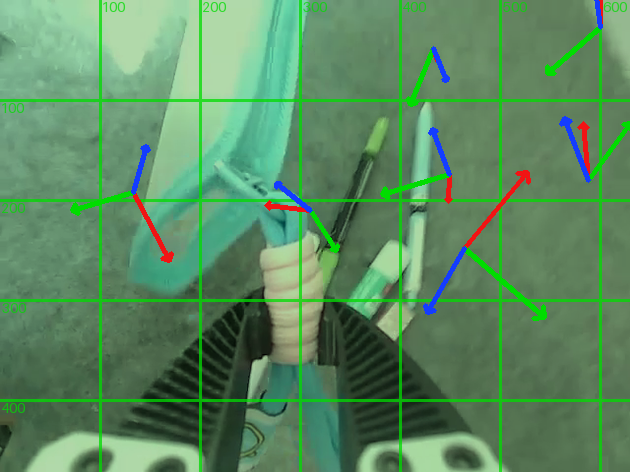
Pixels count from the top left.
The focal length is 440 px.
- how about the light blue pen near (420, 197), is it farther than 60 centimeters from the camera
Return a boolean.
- false
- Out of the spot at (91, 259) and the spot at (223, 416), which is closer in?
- the spot at (223, 416)
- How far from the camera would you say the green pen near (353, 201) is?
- 30.4 centimeters
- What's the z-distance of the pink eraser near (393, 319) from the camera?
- 29.0 centimeters
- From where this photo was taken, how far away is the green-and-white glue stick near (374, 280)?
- 29.0 centimeters
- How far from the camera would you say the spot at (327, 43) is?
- 32.4 centimeters
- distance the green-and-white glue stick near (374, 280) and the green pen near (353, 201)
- 5.6 centimeters
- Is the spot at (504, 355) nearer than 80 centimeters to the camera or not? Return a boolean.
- true
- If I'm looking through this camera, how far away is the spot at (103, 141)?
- 28.9 centimeters
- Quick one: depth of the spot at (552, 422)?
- 31.2 centimeters
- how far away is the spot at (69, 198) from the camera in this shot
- 28.0 centimeters
